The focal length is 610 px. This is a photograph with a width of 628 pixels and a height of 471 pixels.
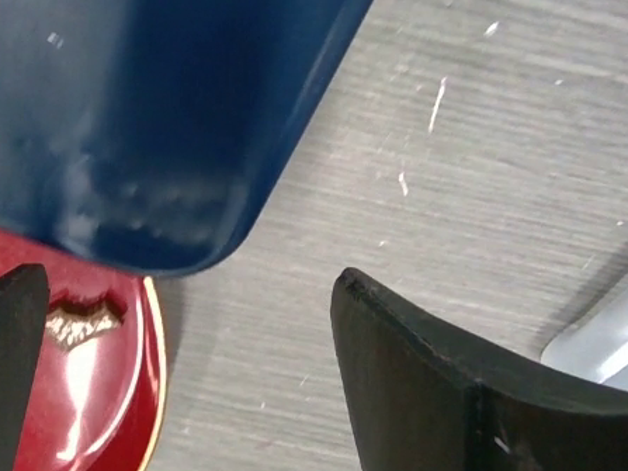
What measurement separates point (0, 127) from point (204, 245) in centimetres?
4.8

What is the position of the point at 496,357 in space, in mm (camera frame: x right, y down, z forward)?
(26, 18, 97)

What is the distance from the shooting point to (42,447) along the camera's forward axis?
9.43 inches

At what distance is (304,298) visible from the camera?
8.60 inches

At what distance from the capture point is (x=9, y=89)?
10.6 cm

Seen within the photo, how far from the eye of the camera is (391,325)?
0.110 m

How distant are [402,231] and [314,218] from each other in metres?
0.029

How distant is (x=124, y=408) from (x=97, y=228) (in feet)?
0.420

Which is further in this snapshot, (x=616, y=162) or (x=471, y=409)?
(x=616, y=162)

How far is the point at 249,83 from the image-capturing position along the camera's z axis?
0.366 ft

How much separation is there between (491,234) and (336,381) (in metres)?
0.080

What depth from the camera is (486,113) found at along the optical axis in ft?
0.624

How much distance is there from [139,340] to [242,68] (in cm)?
13.6

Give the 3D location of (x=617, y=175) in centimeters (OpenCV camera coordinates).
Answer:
(9.1, -1.9, 20.7)

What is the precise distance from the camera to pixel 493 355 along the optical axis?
98 mm

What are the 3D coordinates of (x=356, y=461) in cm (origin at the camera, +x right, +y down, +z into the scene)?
(1.6, 9.4, 26.6)

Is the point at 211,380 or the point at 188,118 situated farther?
the point at 211,380

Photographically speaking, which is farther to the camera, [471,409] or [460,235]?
[460,235]

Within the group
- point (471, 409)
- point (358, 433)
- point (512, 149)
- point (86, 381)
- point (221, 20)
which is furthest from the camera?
point (86, 381)

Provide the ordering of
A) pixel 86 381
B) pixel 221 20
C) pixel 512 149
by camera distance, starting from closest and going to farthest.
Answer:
1. pixel 221 20
2. pixel 512 149
3. pixel 86 381

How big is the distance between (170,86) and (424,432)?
7.2 centimetres

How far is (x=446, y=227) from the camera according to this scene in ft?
0.688

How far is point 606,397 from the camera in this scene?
0.258 ft
